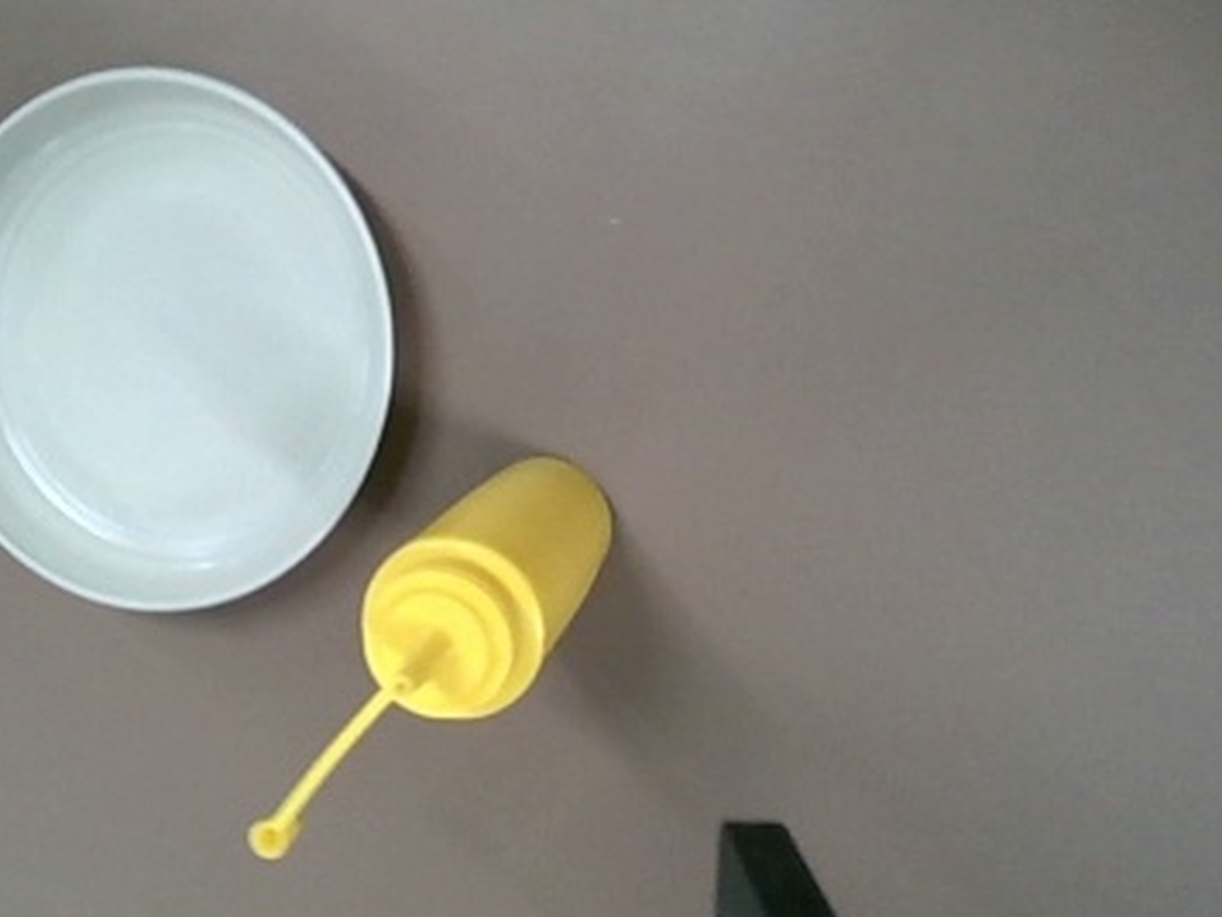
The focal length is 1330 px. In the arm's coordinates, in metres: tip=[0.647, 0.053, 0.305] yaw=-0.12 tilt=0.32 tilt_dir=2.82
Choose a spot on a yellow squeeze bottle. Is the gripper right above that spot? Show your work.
Yellow squeeze bottle: pixel (489, 589)
Going straight down, the gripper lands at: (664, 493)
Offset right in the image ≈ -0.025 m
Offset up in the image ≈ -0.004 m
Image right, in the arm's axes = (cos(yaw), sin(yaw)) = (cos(-0.12), sin(-0.12)) = (0.993, -0.120)
Image up, in the arm's axes = (-sin(yaw), cos(yaw)) = (0.120, 0.993)
Move = offset right · image right + offset up · image up = -0.025 · (0.993, -0.120) + (-0.004) · (0.120, 0.993) = (-0.025, -0.001) m
New position = tip + move = (0.647, 0.053) + (-0.025, -0.001) = (0.622, 0.052) m
Length of the move = √((-0.025)² + (-0.001)²) = 0.025 m
Lined up (within 0.02 m)? 0.025 ≥ 0.02, so no
